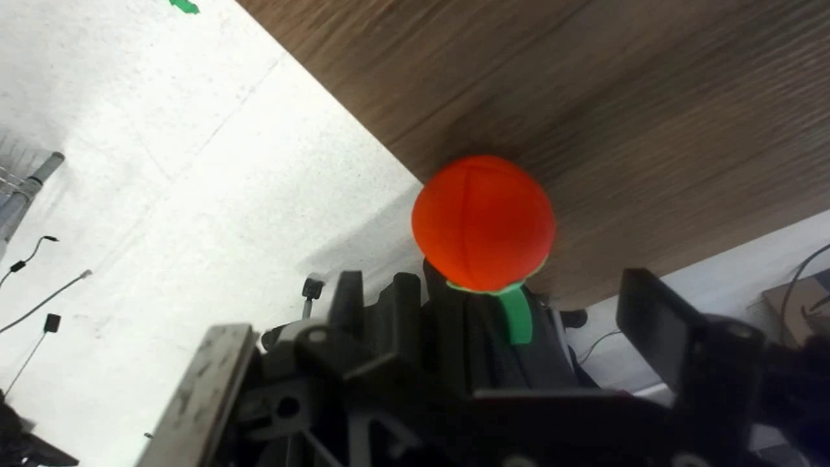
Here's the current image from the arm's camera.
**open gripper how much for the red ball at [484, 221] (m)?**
0.052

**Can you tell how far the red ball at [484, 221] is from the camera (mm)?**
170

